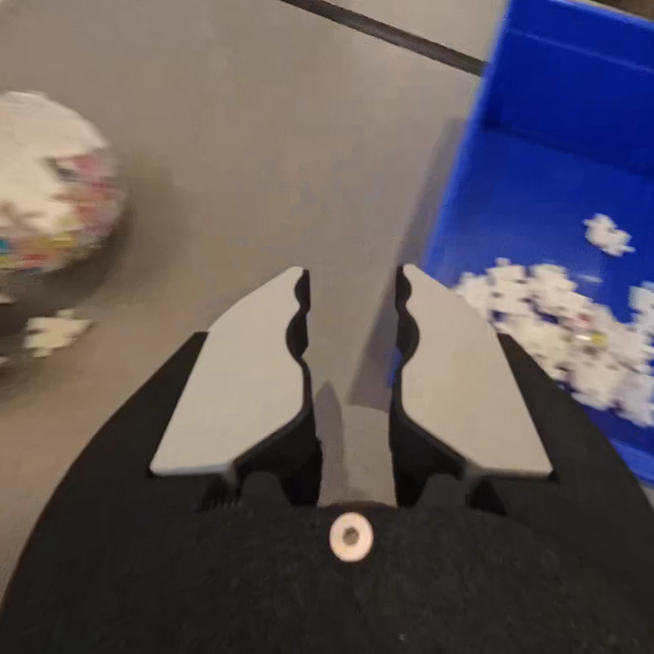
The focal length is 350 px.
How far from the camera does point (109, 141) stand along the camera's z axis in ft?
1.051

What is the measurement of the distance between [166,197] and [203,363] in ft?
0.896

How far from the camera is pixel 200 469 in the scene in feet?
0.217

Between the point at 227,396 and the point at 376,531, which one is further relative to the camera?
the point at 227,396

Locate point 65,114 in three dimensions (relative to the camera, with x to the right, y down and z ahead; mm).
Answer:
(-167, -139, 228)

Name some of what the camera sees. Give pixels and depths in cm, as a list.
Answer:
- blue bin (614, 150): 28.7 cm

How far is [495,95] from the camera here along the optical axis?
0.288 m

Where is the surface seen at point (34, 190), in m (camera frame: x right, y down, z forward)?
(-0.172, -0.083, 0.215)

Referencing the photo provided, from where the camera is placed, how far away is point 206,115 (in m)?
0.325

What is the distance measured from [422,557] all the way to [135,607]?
3.6cm

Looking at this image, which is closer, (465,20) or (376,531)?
(376,531)

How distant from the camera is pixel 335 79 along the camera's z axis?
0.332m

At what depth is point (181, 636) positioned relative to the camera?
46 millimetres

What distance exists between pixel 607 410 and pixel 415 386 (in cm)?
25.5

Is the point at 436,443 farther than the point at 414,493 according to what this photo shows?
No

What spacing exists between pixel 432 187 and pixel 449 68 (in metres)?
0.151

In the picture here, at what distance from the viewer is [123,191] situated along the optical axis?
308mm

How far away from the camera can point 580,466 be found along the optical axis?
0.201ft
